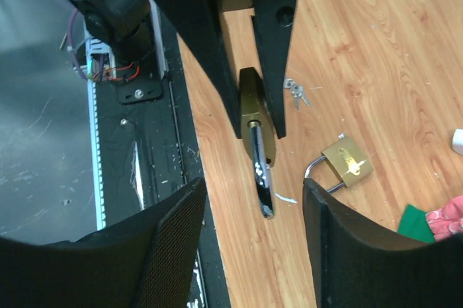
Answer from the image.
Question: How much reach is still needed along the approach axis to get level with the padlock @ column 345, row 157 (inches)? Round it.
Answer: 7

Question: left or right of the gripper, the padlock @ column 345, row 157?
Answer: right

